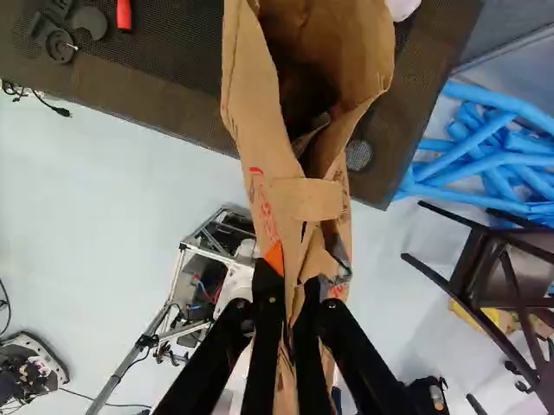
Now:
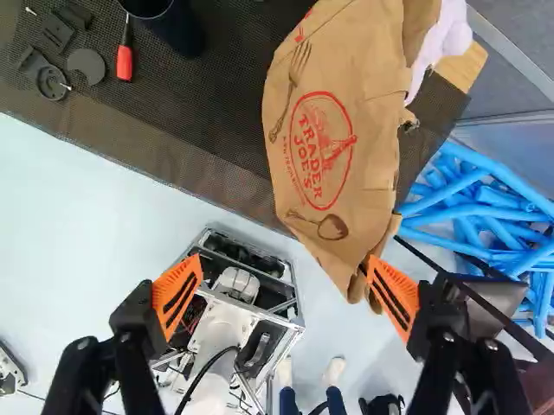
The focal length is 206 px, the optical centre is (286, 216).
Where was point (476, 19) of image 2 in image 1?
out of view
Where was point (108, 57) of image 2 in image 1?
[109, 10]
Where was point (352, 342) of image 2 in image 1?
[383, 321]
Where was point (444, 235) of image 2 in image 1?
[473, 195]
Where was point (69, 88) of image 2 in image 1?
[76, 48]
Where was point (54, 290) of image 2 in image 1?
[86, 285]
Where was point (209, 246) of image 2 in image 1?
[227, 223]
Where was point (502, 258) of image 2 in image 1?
[543, 211]
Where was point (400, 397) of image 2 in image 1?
[441, 379]
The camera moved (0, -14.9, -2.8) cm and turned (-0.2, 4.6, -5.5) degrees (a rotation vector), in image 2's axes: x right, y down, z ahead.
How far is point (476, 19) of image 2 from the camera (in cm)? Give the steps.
In image 1: out of view, so can't triangulate
Depth by eye ~ 41.6 cm
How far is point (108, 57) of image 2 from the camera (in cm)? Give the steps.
In image 1: (109, 10)
Lens distortion: too large to triangulate
Depth by eye ~ 41.9 cm
